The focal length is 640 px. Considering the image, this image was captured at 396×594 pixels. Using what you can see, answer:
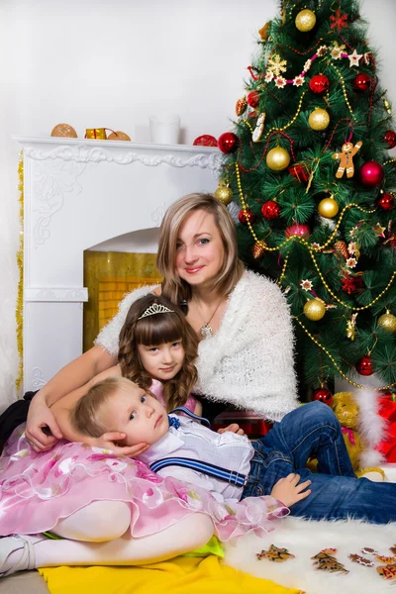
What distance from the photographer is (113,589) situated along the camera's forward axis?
142 cm

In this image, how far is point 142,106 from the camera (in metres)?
3.61

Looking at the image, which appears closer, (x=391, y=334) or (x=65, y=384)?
(x=65, y=384)

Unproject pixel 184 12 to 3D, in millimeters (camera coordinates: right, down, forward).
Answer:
(-76, -1622, 3650)

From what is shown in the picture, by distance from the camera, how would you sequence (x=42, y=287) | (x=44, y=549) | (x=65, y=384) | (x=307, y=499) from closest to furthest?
(x=44, y=549), (x=307, y=499), (x=65, y=384), (x=42, y=287)

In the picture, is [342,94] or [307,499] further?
[342,94]

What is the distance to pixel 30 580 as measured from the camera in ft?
4.82

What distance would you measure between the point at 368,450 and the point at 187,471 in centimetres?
103

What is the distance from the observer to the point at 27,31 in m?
3.48

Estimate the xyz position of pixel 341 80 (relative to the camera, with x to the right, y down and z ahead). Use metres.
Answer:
(0.58, -0.87, 2.57)

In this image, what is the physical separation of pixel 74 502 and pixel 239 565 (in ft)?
1.37

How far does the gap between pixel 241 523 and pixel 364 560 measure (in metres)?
0.32

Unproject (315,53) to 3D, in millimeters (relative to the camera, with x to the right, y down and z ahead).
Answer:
(486, -1006, 2650)

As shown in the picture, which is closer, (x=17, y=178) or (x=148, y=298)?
(x=148, y=298)

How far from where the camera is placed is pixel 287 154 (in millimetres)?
2604

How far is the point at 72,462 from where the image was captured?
64.9 inches

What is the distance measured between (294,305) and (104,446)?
3.87ft

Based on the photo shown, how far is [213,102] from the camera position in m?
3.70

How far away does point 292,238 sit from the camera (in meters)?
2.59

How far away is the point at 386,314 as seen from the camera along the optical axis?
2.65m

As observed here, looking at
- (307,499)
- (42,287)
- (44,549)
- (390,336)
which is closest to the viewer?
(44,549)

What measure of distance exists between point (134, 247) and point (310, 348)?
4.58 ft

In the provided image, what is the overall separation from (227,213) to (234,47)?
172 cm
